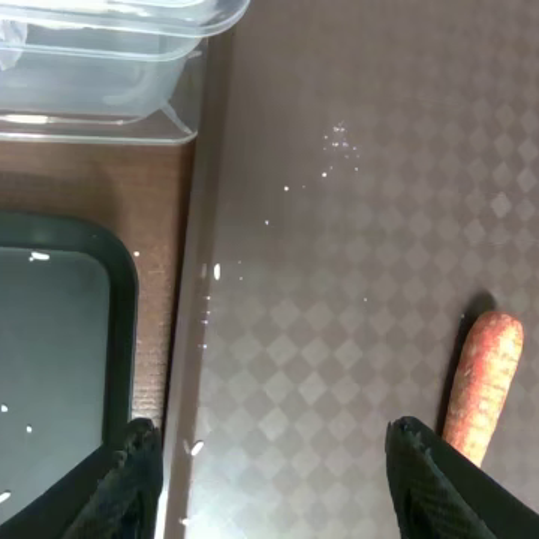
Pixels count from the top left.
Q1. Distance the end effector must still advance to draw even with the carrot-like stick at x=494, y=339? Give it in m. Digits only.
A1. 0.134

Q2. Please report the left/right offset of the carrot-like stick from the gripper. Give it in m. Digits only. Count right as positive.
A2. +0.114

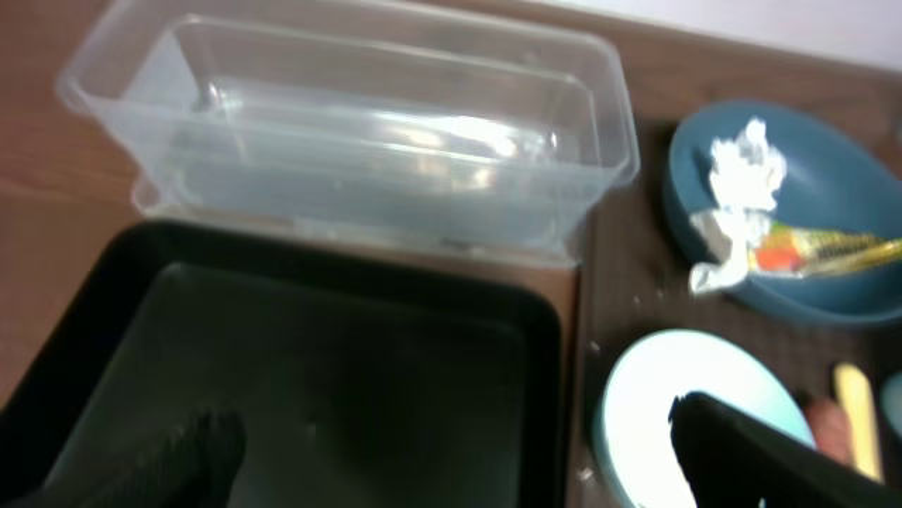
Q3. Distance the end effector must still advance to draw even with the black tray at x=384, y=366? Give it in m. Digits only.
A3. 0.159

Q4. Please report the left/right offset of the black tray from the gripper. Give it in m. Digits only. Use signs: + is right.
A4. -0.044

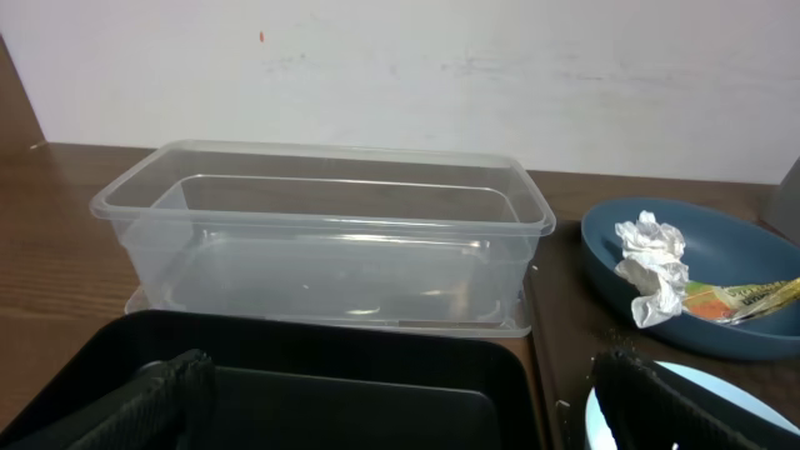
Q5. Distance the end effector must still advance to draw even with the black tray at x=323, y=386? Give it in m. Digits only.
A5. 0.131

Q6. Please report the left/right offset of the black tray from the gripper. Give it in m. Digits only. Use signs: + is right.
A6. -0.055

